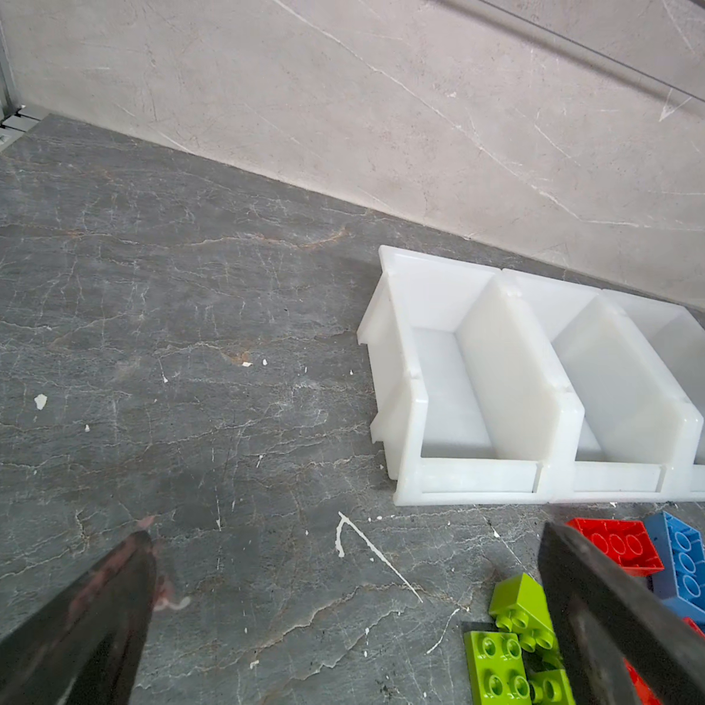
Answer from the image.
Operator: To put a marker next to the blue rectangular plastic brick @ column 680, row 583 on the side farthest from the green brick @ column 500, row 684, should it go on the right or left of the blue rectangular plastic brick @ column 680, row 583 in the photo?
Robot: Right.
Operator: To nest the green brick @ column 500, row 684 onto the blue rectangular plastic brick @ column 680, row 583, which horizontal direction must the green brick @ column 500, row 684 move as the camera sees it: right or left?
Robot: Right.
